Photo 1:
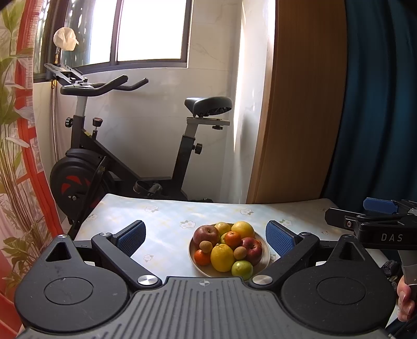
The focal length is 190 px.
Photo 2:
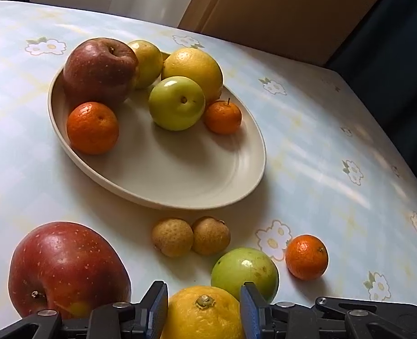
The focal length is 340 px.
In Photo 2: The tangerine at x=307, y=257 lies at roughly 253 mm from the camera.
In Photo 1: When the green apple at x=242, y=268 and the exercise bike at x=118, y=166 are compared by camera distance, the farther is the exercise bike.
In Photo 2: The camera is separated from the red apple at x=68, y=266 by 133 mm.
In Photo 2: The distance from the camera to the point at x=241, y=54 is 503 mm.
